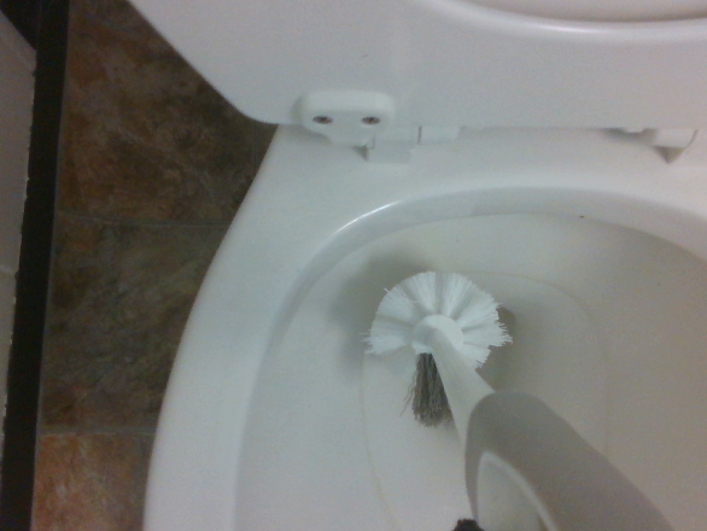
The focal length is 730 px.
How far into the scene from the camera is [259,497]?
0.370m

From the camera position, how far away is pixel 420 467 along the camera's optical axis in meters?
0.502

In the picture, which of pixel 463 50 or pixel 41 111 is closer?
pixel 463 50

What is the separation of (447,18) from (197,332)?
174 millimetres

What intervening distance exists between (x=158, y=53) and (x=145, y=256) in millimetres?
226

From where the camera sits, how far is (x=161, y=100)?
786 mm

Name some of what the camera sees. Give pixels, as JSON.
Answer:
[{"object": "white bristles", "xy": [440, 295]}]

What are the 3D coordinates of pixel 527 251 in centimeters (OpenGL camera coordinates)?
(11.2, 0.9, -47.3)

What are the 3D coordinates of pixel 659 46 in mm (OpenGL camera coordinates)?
(107, 77, -260)

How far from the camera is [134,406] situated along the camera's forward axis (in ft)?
2.339

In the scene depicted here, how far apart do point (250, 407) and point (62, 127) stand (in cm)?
54.5

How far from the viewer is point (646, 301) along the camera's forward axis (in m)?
0.445

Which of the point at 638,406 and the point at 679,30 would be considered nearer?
the point at 679,30

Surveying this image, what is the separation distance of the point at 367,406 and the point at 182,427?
0.198m

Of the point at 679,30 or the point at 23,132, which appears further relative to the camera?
the point at 23,132

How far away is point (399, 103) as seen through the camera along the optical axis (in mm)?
297

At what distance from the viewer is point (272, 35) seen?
0.259m

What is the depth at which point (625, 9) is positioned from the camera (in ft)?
0.817
